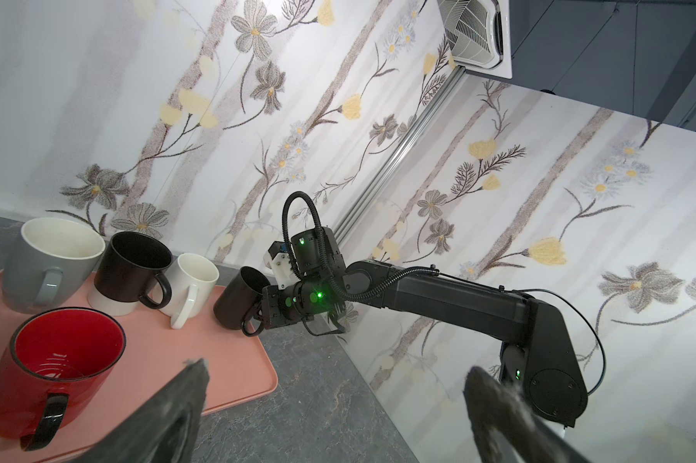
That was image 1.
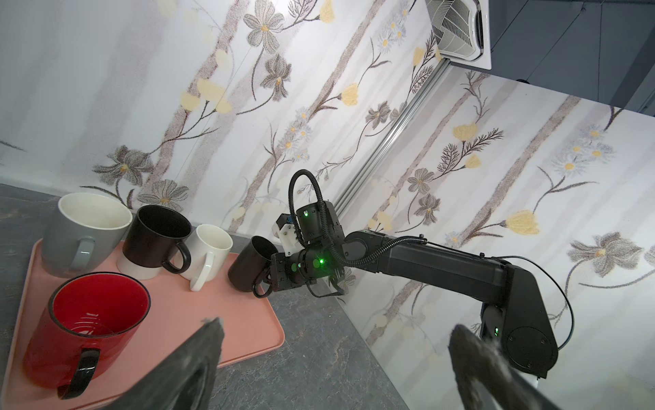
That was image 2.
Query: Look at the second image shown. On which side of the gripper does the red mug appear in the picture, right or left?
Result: left
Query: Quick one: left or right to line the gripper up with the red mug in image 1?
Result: left
